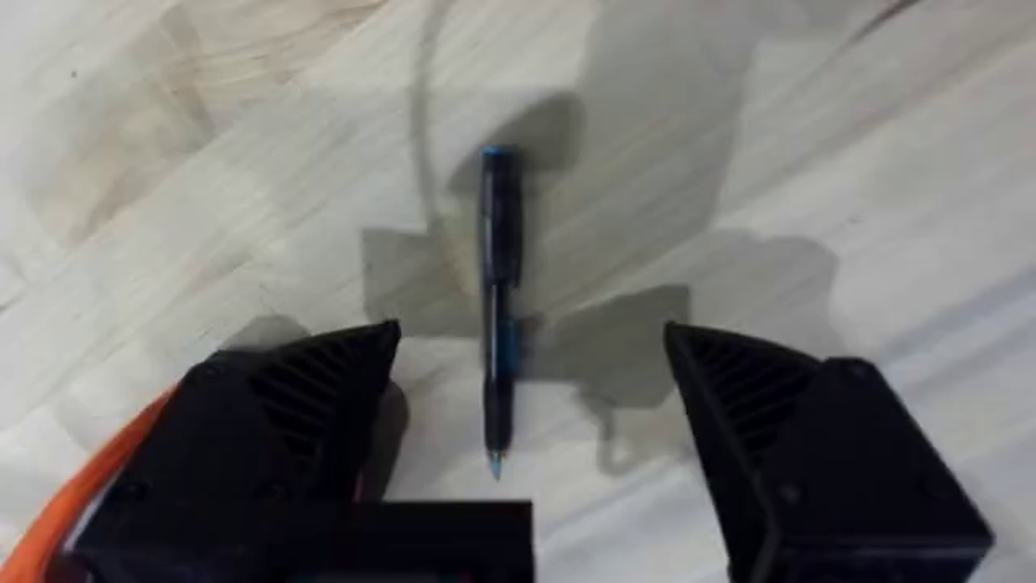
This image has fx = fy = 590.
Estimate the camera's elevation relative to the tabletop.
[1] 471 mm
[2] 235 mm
[2] 235 mm
